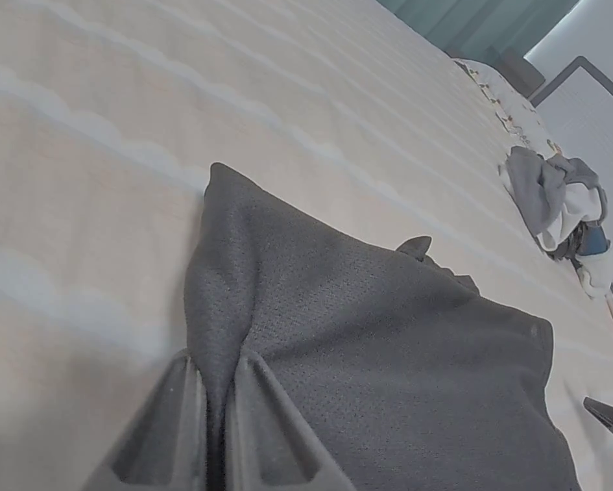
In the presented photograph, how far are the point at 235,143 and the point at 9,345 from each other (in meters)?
0.144

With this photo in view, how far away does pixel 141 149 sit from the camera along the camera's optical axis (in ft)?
0.440

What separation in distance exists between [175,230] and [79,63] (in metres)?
0.106

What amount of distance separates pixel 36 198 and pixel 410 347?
18.7 centimetres

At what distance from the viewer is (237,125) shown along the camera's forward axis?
7.30 inches

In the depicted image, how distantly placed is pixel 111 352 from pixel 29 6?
199mm

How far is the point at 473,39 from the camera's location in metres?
1.527

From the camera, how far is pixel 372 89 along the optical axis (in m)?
0.371

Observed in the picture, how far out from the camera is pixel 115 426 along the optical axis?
0.283ft

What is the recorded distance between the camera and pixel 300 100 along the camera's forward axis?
247 millimetres

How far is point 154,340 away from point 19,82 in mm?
129

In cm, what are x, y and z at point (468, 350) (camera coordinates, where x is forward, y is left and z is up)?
(21.6, -10.5, -6.8)

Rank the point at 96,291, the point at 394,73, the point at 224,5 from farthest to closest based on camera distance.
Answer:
the point at 394,73, the point at 224,5, the point at 96,291

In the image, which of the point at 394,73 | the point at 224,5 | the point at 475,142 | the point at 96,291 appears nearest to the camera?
the point at 96,291

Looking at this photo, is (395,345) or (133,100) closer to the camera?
(133,100)

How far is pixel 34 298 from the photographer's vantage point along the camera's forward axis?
0.083m

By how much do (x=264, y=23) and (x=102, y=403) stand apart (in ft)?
1.122

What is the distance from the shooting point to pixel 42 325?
82mm

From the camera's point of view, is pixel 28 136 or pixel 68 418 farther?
pixel 28 136

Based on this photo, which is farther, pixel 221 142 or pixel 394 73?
pixel 394 73

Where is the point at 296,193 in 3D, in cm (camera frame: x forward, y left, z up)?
(19.1, 0.5, 2.9)

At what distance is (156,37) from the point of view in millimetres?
176

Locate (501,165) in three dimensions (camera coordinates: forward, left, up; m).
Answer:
(0.616, -0.379, 0.135)
